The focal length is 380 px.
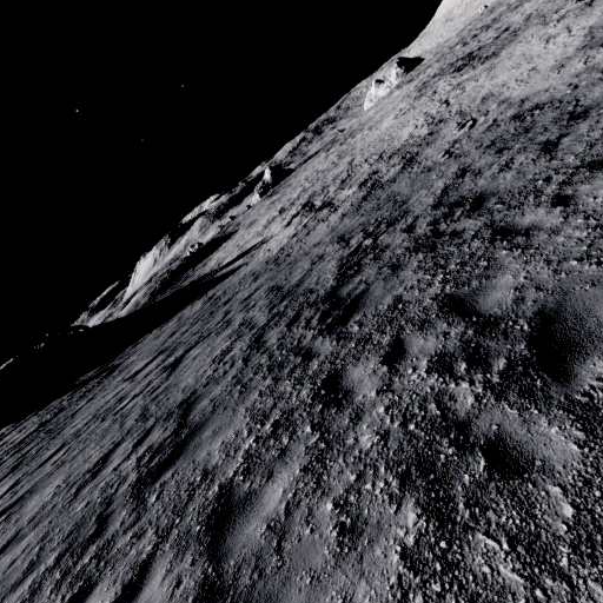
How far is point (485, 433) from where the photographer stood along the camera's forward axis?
343cm

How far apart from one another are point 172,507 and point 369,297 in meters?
4.91

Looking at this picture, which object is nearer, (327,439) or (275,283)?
(327,439)

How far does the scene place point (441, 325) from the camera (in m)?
5.32

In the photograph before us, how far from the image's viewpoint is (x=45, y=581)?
5469mm

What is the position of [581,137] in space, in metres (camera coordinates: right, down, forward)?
(6.23, -3.68, 8.34)

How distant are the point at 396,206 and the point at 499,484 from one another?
1150cm

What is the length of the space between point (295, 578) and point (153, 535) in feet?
8.38

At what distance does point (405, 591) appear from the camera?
2731 millimetres

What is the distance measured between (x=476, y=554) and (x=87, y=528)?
599cm

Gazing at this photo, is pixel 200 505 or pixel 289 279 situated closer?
pixel 200 505

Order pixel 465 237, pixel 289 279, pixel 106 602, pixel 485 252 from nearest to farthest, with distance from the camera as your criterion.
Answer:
pixel 106 602
pixel 485 252
pixel 465 237
pixel 289 279

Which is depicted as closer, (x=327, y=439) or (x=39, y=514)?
(x=327, y=439)

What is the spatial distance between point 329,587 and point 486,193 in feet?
28.3

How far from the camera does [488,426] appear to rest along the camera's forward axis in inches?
137

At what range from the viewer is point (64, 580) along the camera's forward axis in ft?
17.2

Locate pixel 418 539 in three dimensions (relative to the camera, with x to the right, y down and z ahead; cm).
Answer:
(88, 179, 298)

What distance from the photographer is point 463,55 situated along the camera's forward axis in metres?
42.6

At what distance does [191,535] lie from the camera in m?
4.53

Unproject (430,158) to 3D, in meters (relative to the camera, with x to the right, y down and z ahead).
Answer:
(5.80, -6.49, 16.77)

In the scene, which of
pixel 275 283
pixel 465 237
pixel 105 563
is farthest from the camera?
pixel 275 283

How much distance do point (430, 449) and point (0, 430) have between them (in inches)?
1085

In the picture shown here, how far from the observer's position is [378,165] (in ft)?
79.5
